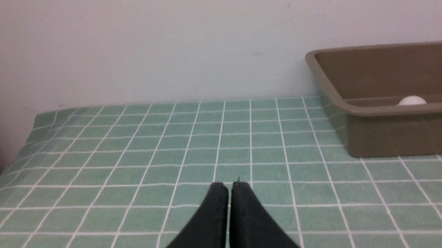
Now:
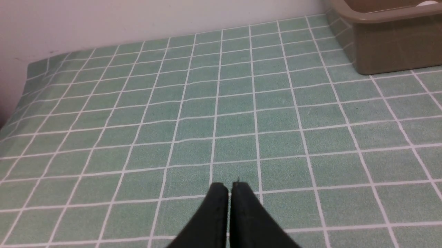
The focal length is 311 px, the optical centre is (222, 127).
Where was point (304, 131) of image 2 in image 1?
[298, 207]
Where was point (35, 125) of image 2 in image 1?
[35, 177]
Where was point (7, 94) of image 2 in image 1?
[9, 141]
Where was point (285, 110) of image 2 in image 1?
[280, 184]
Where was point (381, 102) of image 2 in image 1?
[370, 185]
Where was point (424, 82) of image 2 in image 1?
[411, 170]
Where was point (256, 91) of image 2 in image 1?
[253, 163]
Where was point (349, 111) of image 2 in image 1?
[340, 191]
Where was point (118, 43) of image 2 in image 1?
[126, 104]
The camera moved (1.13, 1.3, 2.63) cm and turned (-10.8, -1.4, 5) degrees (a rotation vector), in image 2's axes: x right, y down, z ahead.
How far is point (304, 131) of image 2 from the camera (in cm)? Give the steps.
Same point in image 1: (298, 207)
Lens distortion: small
Without the rotation = (298, 207) rotated by (10.8, 1.4, -5) degrees = (308, 140)
Shift in y = 140 − 131 = 9 px, too small to triangulate
Depth by eye ≈ 40.9 cm
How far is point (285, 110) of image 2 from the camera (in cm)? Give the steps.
Same point in image 1: (280, 184)
Lens distortion: small
Without the rotation = (280, 184) rotated by (10.8, 1.4, -5) degrees = (289, 119)
Shift in y = 119 − 110 = 9 px, too small to triangulate
Depth by eye ≈ 44.6 cm
